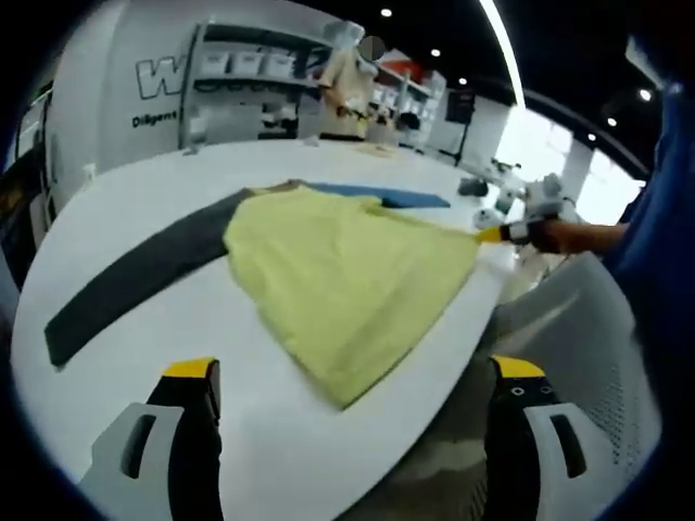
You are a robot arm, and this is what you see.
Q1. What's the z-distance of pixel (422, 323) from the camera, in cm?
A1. 24.4 centimeters

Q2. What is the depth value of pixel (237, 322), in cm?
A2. 19.8 centimeters

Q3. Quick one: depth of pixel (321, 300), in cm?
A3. 24.2 centimeters

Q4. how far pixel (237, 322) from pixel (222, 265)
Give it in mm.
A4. 94 millimeters

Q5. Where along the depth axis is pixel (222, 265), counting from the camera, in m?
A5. 0.255 meters

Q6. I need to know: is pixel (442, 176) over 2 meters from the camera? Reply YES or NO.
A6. NO

